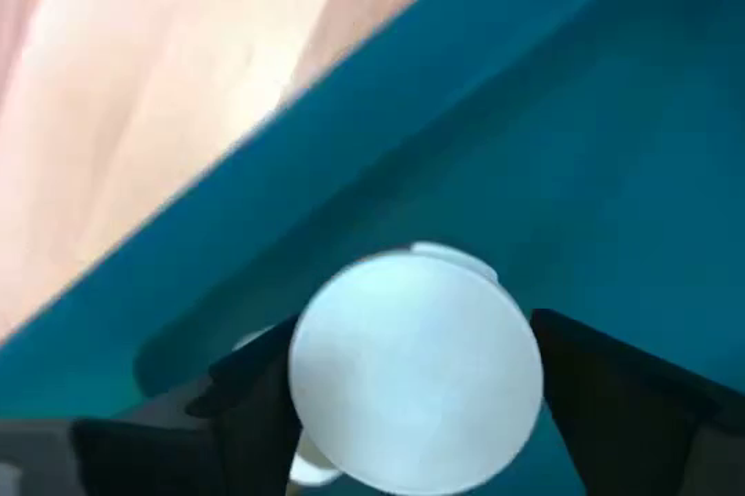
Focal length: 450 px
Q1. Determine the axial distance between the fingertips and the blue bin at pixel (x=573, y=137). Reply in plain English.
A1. Approximately 5 centimeters.

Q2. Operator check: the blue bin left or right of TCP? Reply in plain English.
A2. Should be right.

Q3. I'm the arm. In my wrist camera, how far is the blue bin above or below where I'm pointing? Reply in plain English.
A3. A correction of 4 centimeters up.

